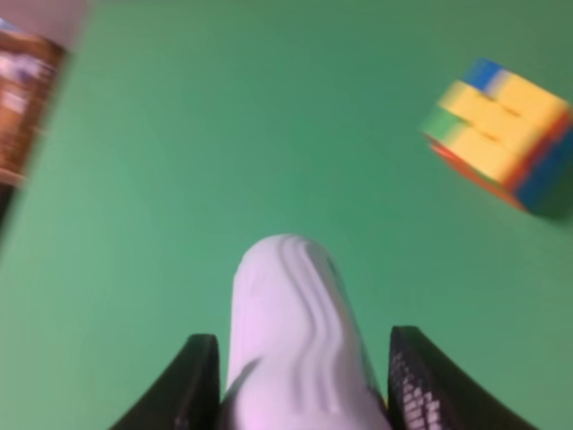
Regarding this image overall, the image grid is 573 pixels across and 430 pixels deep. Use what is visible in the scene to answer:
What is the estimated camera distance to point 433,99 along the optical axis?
1.316ft

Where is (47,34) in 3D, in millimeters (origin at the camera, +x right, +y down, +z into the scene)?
(-425, -328, 980)

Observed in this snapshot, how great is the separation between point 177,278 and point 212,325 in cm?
6.6

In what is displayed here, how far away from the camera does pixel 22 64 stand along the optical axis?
1.28 metres

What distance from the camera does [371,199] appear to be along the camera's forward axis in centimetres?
40.3

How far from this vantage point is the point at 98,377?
20.14 inches

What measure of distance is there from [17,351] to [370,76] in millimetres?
474

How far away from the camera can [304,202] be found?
17.25 inches

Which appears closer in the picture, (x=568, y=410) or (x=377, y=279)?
(x=568, y=410)

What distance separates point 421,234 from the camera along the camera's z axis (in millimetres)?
369

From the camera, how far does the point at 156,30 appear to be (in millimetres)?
650

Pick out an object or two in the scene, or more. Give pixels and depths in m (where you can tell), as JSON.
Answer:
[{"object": "bottle", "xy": [292, 340]}, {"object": "cube", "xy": [501, 134], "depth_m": 0.293}]

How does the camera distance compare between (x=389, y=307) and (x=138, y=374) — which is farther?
(x=138, y=374)

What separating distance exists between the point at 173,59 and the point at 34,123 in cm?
65.6

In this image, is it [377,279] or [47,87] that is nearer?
[377,279]

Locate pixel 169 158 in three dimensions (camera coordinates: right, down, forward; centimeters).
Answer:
(-11.8, -6.1, 55.7)

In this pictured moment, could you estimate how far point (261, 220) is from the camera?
459 millimetres

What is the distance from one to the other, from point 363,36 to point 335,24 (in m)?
0.04
